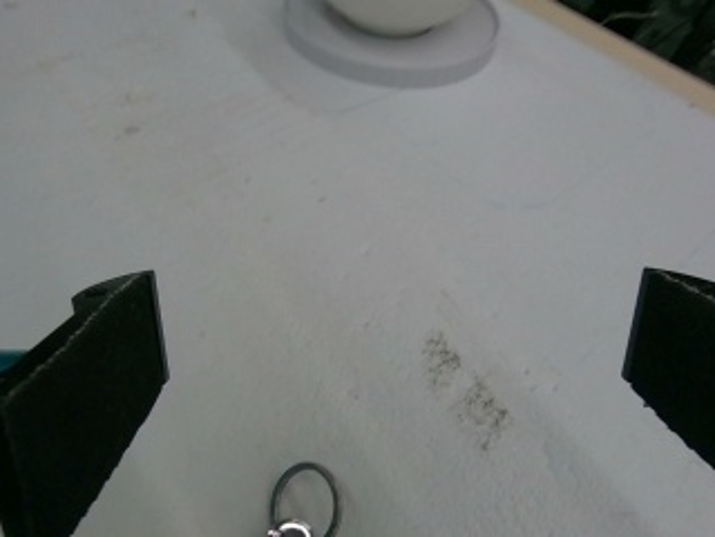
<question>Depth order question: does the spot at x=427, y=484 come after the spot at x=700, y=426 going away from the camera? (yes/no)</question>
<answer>yes</answer>
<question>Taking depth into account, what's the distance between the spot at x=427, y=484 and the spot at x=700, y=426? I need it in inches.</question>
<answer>roughly 4.9 inches</answer>
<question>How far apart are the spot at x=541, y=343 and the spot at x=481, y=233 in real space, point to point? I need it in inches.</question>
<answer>roughly 2.6 inches</answer>
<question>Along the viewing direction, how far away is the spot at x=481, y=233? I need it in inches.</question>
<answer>roughly 10.4 inches</answer>
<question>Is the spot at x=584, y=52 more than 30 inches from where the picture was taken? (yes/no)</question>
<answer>no</answer>
